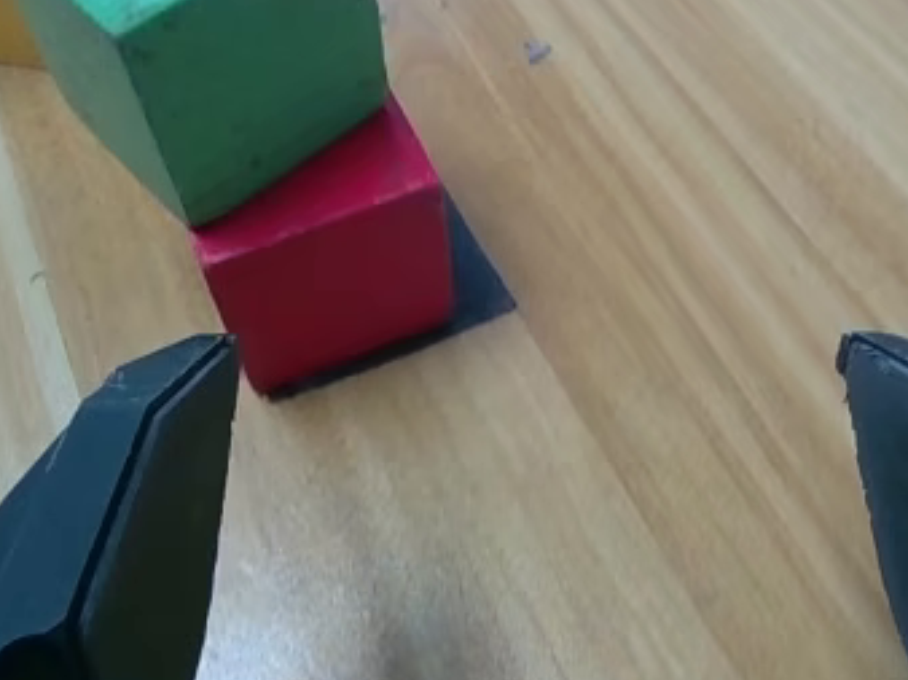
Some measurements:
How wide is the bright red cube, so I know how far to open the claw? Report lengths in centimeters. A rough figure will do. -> About 4 centimeters
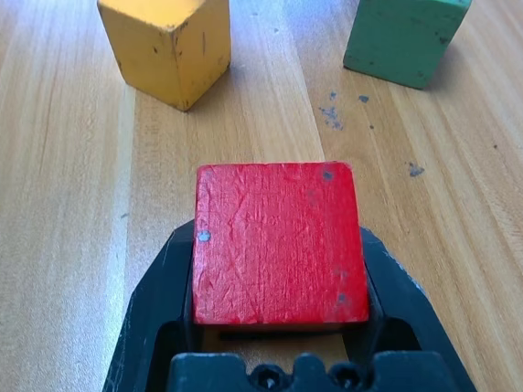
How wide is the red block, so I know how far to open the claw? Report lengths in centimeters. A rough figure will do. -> About 4 centimeters
